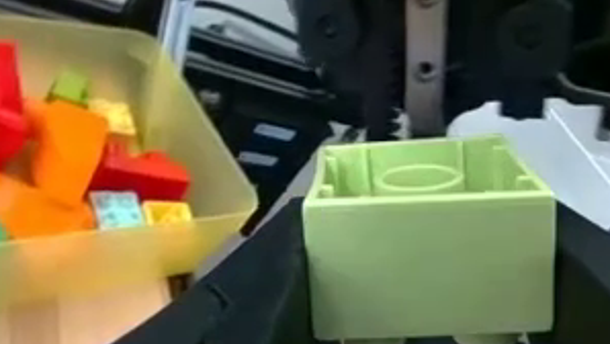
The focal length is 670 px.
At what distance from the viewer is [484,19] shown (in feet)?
0.532

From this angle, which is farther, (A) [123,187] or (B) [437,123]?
(A) [123,187]

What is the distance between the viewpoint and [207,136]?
18.61 inches

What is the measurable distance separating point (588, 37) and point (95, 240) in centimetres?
28.3

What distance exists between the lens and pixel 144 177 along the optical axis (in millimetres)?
457

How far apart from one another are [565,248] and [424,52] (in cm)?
8.9

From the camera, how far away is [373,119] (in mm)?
182

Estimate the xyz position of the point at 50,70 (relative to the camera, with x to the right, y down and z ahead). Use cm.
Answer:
(-18.1, -7.3, 48.4)

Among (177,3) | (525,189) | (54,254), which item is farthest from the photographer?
(177,3)

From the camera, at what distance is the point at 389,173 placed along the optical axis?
0.344 feet

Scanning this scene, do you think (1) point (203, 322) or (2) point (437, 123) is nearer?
(1) point (203, 322)

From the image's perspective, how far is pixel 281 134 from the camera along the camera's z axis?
69.7 centimetres

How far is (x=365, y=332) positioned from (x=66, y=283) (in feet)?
1.093

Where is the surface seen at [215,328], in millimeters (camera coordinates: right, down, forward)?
(-8, 15, 67)

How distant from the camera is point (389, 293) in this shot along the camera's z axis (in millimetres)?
90

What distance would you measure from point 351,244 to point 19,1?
0.551 meters

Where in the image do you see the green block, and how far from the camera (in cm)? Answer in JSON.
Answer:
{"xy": [428, 240], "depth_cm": 8.7}

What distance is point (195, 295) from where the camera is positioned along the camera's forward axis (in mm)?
74
